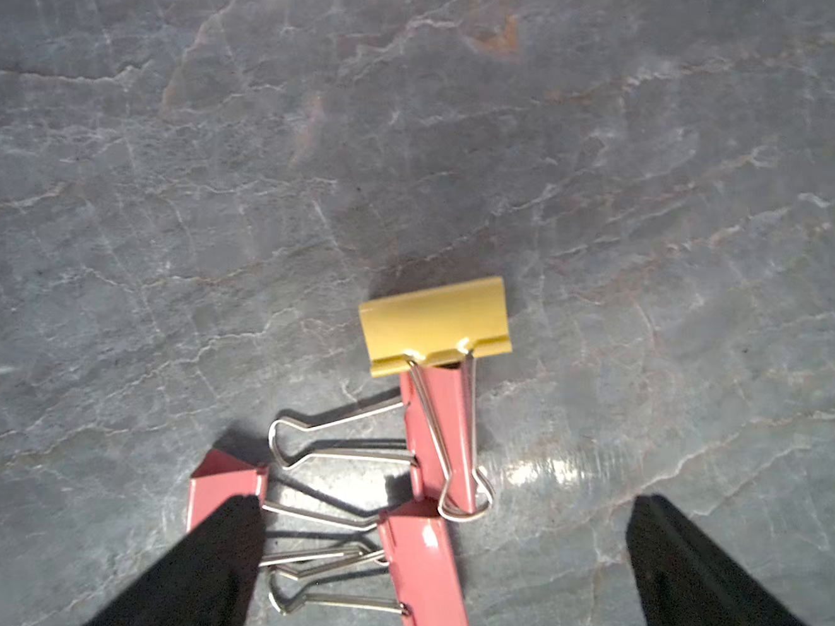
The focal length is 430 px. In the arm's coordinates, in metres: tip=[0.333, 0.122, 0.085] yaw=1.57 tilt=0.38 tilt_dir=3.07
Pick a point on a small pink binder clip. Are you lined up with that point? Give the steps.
Small pink binder clip: at (428, 603)
Where the gripper would land: (439, 416)
Error right in the image ≈ -0.004 m
Error up in the image ≈ -0.067 m
Image right, in the arm's axes = (cos(yaw), sin(yaw)) = (cos(1.57), sin(1.57)) = (0.001, 1.000)
Image up, in the arm's axes = (-sin(yaw), cos(yaw)) = (-1.000, 0.001)
Move = error right × image right + error up × image up = -0.004 × (0.001, 1.000) + (-0.067) × (-1.000, 0.001) = (0.067, -0.004) m
Goal = tip + move = (0.333, 0.122) + (0.067, -0.004) = (0.400, 0.118) m
Length of the move = √(0.067² + (-0.004)²) = 0.067 m
Lined up (within 0.02 m)? 0.067 ≥ 0.02, so no
